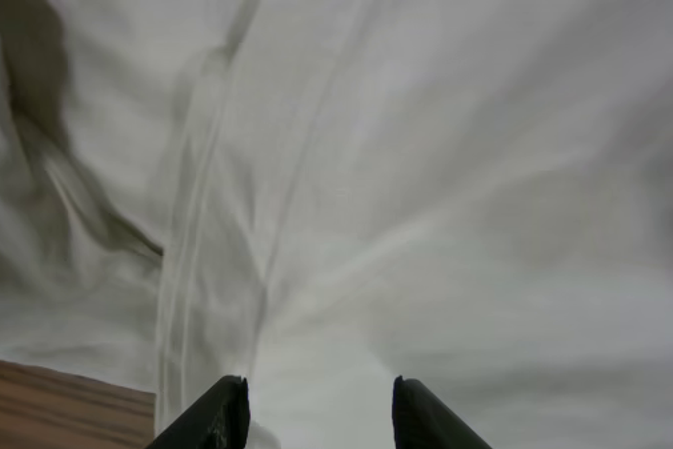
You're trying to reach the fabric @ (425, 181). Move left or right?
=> Right, as far as I can tell.
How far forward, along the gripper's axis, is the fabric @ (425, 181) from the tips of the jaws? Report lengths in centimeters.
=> 6.2 cm or so.
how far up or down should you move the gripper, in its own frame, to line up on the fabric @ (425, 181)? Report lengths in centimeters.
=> Move the gripper 3.0 cm up.
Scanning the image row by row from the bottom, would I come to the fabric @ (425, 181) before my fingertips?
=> No.
